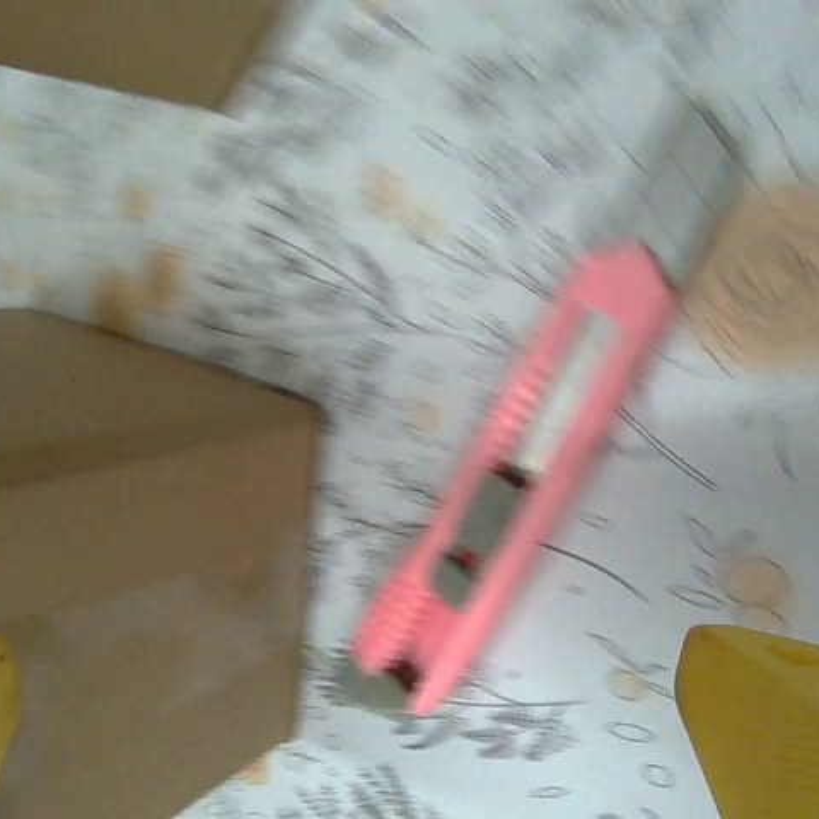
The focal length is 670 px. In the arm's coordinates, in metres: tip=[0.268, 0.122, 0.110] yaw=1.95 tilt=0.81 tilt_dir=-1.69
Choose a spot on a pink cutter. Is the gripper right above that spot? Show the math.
Pink cutter: pixel (430, 618)
Going straight down, the gripper lands at: (610, 524)
Error right in the image ≈ -0.050 m
Error up in the image ≈ -0.036 m
Image right, in the arm's axes = (cos(yaw), sin(yaw)) = (cos(1.95), sin(1.95)) = (-0.370, 0.929)
Image up, in the arm's axes = (-sin(yaw), cos(yaw)) = (-0.929, -0.370)
Move = error right * image right + error up * image up = -0.050 * (-0.370, 0.929) + (-0.036) * (-0.929, -0.370) = (0.052, -0.033) m
Target = tip + move = (0.268, 0.122) + (0.052, -0.033) = (0.320, 0.089) m
Distance to move = sqrt(0.052^2 + (-0.033)^2) = 0.062 m
Lined up (within 0.02 m)? 0.062 >= 0.02, so no
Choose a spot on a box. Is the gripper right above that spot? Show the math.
Box: pixel (63, 487)
Going straight down, the gripper lands at: (610, 524)
Error right in the image ≈ -0.086 m
Error up in the image ≈ 0.014 m
Image right, in the arm's axes = (cos(yaw), sin(yaw)) = (cos(1.95), sin(1.95)) = (-0.370, 0.929)
Image up, in the arm's axes = (-sin(yaw), cos(yaw)) = (-0.929, -0.370)
Move = error right * image right + error up * image up = -0.086 * (-0.370, 0.929) + 0.014 * (-0.929, -0.370) = (0.019, -0.085) m
Target = tip + move = (0.268, 0.122) + (0.019, -0.085) = (0.287, 0.037) m
Distance to move = sqrt(0.019^2 + (-0.085)^2) = 0.087 m
Lined up (within 0.02 m)? 0.087 >= 0.02, so no
